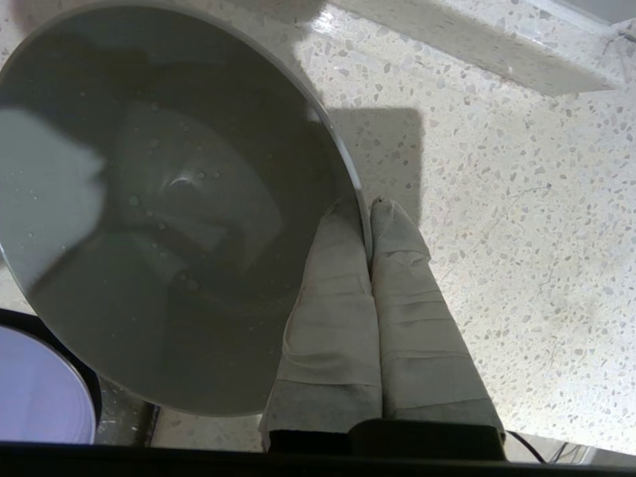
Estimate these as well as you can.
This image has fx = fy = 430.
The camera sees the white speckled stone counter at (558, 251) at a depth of 22 cm.
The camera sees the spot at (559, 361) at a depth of 23 cm.
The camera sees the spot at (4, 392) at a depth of 41 cm.
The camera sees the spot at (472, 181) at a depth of 20 cm.
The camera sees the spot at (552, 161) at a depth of 20 cm.
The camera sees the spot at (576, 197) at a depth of 21 cm.
